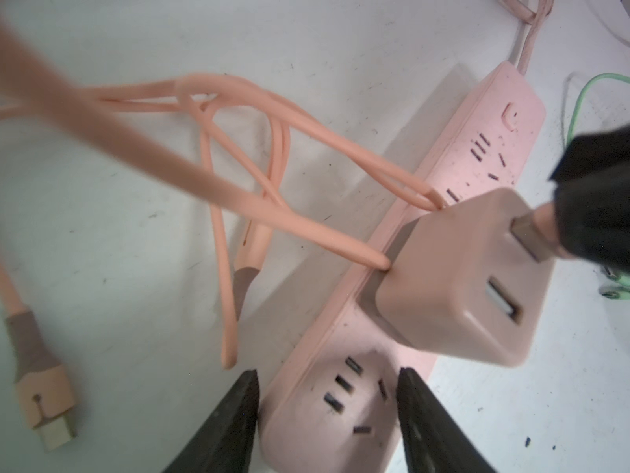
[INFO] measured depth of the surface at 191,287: 11 cm
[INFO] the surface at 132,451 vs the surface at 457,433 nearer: the surface at 457,433
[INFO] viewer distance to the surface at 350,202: 14 cm
